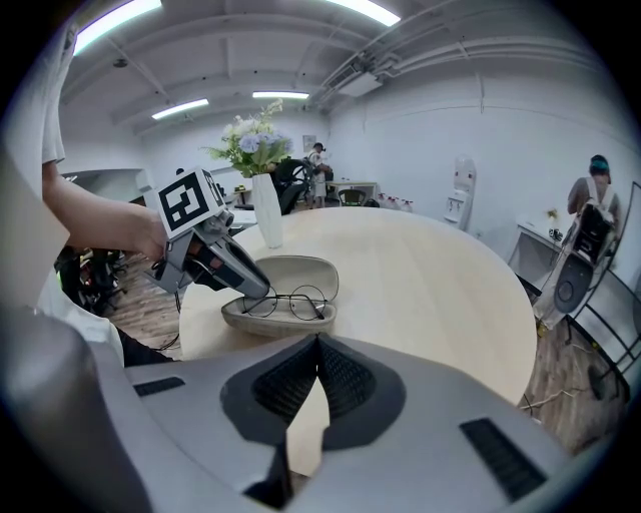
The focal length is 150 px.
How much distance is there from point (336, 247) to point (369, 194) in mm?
3248

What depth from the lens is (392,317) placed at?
0.222m

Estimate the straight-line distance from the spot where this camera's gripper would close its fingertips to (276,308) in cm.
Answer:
14.0

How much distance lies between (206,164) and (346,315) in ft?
16.769

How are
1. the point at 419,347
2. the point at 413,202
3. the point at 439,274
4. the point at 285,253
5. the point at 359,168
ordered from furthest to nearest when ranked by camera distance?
1. the point at 359,168
2. the point at 413,202
3. the point at 285,253
4. the point at 439,274
5. the point at 419,347

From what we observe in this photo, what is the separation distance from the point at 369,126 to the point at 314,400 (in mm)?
4205

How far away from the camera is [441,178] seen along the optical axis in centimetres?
182.4

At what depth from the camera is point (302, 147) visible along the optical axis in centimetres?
398.0

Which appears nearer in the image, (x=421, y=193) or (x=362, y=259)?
(x=362, y=259)

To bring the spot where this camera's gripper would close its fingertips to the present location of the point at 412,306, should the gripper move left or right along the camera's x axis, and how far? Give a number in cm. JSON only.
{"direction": "right", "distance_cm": 16.9}

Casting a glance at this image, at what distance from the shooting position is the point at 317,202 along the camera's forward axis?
3593 millimetres

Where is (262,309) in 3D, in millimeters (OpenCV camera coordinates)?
(-90, 77, 224)

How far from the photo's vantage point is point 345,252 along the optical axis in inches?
16.12

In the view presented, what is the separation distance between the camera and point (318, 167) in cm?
289.8

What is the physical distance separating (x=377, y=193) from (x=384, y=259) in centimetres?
330.9

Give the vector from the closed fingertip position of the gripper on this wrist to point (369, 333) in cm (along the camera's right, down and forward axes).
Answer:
(7.9, 5.4, 9.6)

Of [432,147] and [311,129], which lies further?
[311,129]

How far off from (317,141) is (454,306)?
5.415 m

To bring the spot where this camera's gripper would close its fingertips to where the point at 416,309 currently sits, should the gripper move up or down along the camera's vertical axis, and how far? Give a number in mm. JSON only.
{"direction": "down", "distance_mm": 31}

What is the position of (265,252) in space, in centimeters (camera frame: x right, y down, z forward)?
(-16.3, -2.1, 44.2)

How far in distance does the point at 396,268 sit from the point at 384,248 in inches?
3.87

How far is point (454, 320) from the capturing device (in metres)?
0.195

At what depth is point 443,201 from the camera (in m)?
1.925

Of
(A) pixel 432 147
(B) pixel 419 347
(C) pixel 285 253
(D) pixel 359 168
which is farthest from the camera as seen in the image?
(D) pixel 359 168

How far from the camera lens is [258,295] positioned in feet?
0.690

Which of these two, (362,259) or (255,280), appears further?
(362,259)

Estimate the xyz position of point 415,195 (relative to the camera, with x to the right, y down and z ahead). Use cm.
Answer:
(171.7, -115.8, 234.6)
